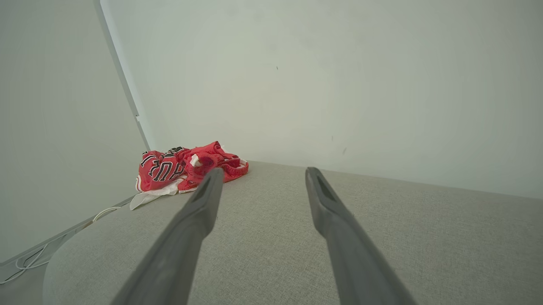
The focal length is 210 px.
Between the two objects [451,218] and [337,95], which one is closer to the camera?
[451,218]

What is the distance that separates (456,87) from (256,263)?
484mm

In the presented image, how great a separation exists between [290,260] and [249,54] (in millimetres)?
598

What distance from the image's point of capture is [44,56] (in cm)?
92.2

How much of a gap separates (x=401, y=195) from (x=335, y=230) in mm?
313

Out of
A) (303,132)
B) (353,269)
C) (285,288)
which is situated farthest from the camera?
(303,132)

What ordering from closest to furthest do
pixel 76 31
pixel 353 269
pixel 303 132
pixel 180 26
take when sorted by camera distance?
pixel 353 269
pixel 303 132
pixel 180 26
pixel 76 31

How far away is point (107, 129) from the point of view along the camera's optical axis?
112.8 centimetres

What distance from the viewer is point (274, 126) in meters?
0.670

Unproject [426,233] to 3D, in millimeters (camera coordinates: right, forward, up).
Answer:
(181, 241, -76)

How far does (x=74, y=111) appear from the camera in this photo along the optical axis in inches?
40.80

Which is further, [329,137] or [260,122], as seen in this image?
[260,122]

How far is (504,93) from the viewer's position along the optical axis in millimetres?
354

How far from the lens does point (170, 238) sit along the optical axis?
70 millimetres

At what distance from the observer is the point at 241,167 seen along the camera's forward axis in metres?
0.500

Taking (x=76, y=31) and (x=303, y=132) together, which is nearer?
(x=303, y=132)

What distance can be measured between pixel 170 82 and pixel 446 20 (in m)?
0.937

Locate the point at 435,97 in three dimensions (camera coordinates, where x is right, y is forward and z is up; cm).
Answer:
(33.2, 41.7, 14.5)

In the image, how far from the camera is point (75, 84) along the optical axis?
1.011 metres

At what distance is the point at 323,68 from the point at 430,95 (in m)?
0.243

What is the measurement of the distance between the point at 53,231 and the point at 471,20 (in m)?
1.863

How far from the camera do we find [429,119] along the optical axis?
43.5 centimetres

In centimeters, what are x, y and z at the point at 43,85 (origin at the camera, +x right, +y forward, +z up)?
(-110.1, 95.2, 40.0)
